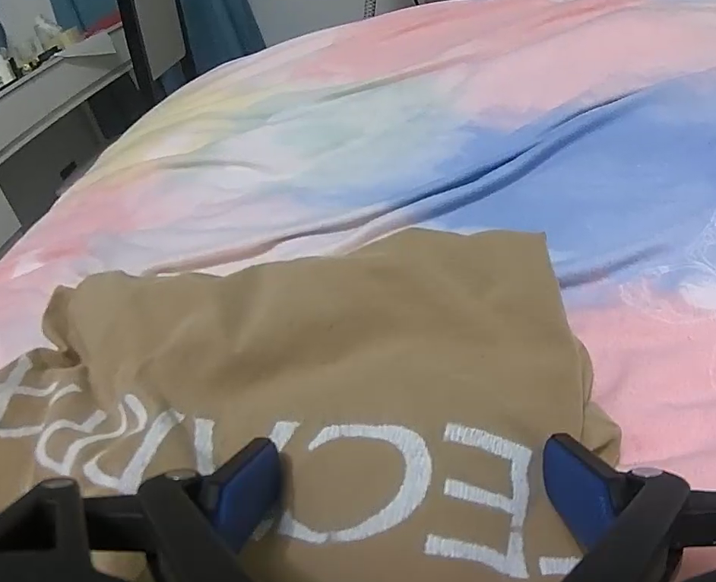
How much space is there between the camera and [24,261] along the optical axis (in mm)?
449

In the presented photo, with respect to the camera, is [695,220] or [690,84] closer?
[695,220]

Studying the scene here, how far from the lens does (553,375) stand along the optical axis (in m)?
0.17

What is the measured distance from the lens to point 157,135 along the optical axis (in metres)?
0.56

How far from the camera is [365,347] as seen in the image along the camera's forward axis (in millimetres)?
190

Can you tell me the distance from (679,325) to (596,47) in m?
0.31

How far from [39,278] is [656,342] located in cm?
42.9

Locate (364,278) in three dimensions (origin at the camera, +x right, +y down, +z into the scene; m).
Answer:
(0.002, -0.005, 0.208)

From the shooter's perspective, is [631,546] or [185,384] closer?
[631,546]

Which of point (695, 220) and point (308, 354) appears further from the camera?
point (695, 220)

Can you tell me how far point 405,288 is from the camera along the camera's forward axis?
0.670 ft

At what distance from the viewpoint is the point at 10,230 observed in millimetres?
1154

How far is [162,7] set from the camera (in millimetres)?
1329

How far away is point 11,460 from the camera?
0.587ft

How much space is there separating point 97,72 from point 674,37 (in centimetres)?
153.1

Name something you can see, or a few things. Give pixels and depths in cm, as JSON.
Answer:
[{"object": "tan shirt", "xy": [310, 368], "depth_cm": 18.9}]

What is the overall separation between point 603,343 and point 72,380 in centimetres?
22.0

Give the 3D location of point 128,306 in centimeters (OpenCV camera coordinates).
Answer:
(-10.3, 0.6, 24.0)
